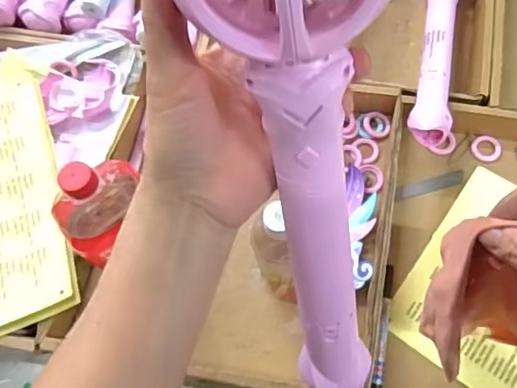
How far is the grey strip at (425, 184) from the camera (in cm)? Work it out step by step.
Edges: (395, 194), (464, 176)
True size ≈ 8.9 cm
Size in pixels = sqrt((464 - 395)^2 + (194 - 176)^2) = 71 px
Focal length ≈ 560 px
Distance = focal length * true size / size in pixels = 560 * 8.9 / 71 = 70.2 cm
